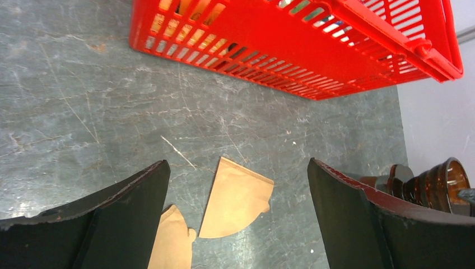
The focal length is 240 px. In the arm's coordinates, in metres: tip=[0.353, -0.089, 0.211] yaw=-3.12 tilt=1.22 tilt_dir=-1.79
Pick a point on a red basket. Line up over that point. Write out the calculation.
Red basket: pixel (320, 50)
Where the gripper would land: (155, 184)
Error right in the image ≈ 0.142 m
Error up in the image ≈ 0.156 m
Image right, in the arm's axes = (cos(yaw), sin(yaw)) = (cos(-3.12), sin(-3.12)) = (-1.000, -0.022)
Image up, in the arm's axes = (-sin(yaw), cos(yaw)) = (0.022, -1.000)
Move = error right · image right + error up · image up = 0.142 · (-1.000, -0.022) + 0.156 · (0.022, -1.000) = (-0.139, -0.159) m
New position = tip + move = (0.353, -0.089) + (-0.139, -0.159) = (0.214, -0.248) m
Length of the move = √((-0.139)² + (-0.159)²) = 0.211 m
Lined up before moving (within 0.02 m)? 0.211 ≥ 0.02, so no
